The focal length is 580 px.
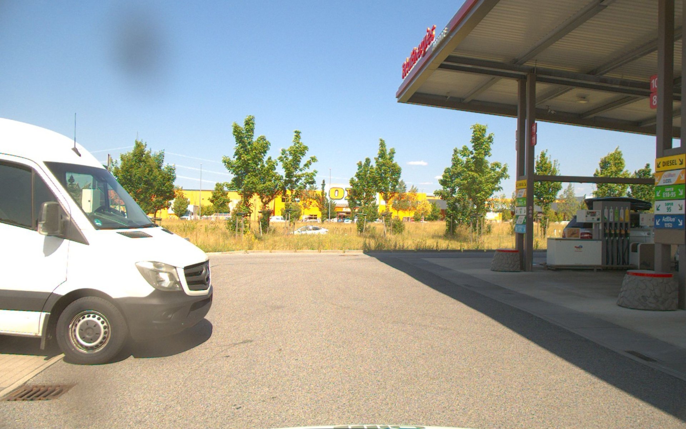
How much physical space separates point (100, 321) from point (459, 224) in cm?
3786

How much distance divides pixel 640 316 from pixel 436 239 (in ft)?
76.5

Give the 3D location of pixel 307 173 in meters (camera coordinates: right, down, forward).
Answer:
(-2.45, -2.12, 33.92)

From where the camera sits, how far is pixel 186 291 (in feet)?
21.2

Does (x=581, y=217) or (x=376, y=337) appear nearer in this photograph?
(x=376, y=337)

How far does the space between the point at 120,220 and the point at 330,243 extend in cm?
2344

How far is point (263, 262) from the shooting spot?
20.4 m

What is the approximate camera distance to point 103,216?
6400mm

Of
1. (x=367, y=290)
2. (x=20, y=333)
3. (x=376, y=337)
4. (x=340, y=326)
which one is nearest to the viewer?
(x=20, y=333)

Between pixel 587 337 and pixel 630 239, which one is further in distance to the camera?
pixel 630 239

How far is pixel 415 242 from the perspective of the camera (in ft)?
98.4

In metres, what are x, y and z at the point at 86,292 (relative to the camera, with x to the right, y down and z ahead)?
(-2.90, 0.86, 6.39)

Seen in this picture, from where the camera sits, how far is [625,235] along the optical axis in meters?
17.3

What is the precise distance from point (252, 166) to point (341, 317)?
868 inches

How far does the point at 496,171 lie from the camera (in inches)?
1241

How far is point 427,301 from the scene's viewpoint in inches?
417

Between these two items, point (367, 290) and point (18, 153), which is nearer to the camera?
point (18, 153)

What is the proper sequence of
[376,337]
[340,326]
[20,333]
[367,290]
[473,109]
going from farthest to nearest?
[473,109]
[367,290]
[340,326]
[376,337]
[20,333]

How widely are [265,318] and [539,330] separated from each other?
399 cm

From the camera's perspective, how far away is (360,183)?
38.9 meters

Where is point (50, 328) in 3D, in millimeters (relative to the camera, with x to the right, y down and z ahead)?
(-3175, 1194, 6148)

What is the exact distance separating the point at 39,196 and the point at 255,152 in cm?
2350

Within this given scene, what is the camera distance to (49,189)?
21.4 ft
